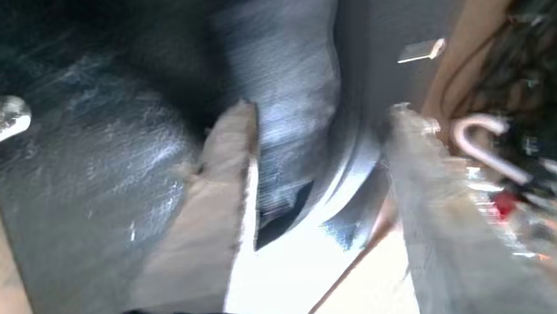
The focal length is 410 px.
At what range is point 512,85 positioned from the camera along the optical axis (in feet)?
1.802

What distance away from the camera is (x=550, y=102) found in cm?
59.0

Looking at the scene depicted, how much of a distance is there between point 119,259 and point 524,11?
0.473m

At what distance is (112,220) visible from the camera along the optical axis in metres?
0.275

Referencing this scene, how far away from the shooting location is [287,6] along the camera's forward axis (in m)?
0.247

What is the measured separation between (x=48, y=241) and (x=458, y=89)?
454mm

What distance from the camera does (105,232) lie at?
0.908 ft

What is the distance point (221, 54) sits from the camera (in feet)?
0.796

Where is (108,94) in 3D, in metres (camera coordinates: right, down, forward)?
(-0.092, -0.034, 0.220)

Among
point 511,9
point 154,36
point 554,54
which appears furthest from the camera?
point 554,54

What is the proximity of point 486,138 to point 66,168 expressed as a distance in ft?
1.755

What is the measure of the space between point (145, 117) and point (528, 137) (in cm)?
55.3

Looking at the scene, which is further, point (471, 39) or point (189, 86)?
point (471, 39)

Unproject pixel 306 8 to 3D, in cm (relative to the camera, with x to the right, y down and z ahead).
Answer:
(1.8, -9.5, 25.6)

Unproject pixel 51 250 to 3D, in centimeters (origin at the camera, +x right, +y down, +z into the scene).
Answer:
(-15.3, 6.2, 27.6)

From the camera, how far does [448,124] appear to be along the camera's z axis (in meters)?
0.528

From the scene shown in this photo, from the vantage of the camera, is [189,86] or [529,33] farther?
[529,33]

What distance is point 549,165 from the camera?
0.516 m

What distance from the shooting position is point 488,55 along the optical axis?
47.9 cm

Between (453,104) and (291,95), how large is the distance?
11.88 inches

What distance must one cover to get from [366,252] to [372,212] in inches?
3.73

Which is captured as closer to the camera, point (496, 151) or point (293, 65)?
point (293, 65)

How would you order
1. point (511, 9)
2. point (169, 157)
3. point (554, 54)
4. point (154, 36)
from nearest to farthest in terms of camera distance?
point (154, 36), point (169, 157), point (511, 9), point (554, 54)
